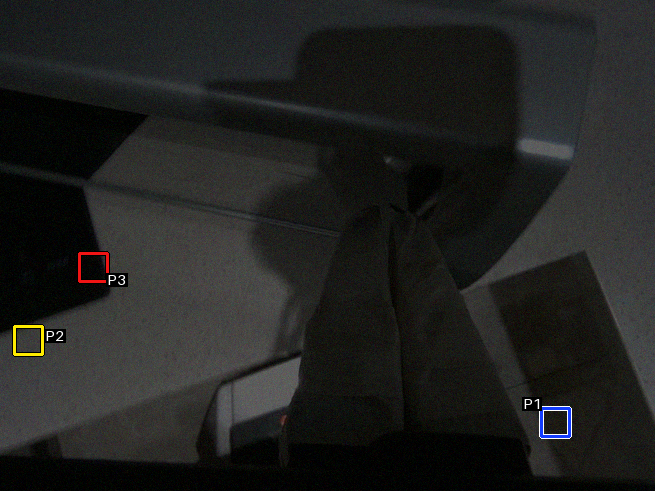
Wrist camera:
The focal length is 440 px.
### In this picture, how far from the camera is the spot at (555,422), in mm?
351

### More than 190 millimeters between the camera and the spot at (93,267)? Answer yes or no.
Yes.

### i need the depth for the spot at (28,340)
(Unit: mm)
407

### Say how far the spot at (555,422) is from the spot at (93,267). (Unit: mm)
418

